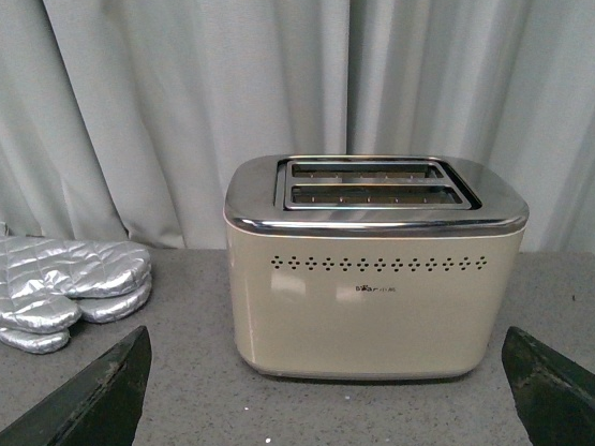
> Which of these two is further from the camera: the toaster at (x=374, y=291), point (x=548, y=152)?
point (x=548, y=152)
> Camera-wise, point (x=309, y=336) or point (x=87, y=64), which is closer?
point (x=309, y=336)
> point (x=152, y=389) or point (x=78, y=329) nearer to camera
point (x=152, y=389)
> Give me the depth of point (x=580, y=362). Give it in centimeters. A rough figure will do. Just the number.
44
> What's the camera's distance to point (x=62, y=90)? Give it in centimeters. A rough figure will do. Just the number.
49
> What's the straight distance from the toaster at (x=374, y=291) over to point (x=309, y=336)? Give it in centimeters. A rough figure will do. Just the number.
7
